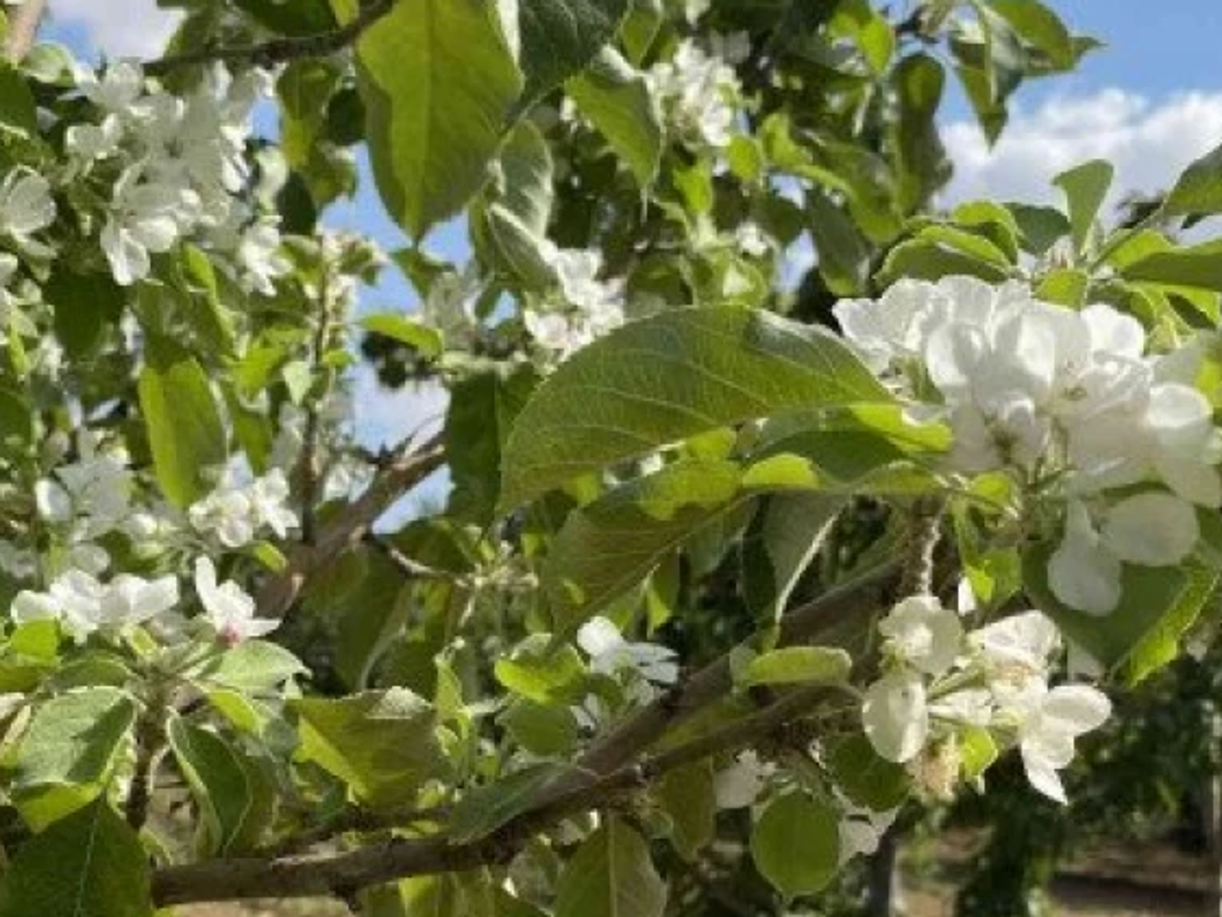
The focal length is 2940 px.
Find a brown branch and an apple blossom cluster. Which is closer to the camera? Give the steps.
Brown branch: pixel (451, 848), depth: about 83.4 cm
Apple blossom cluster: pixel (1055, 417), depth: about 65.8 cm
Comparison: 65.8 < 83.4
Closer: apple blossom cluster
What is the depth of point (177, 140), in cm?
111.4
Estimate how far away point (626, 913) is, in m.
0.894
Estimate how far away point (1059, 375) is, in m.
0.656
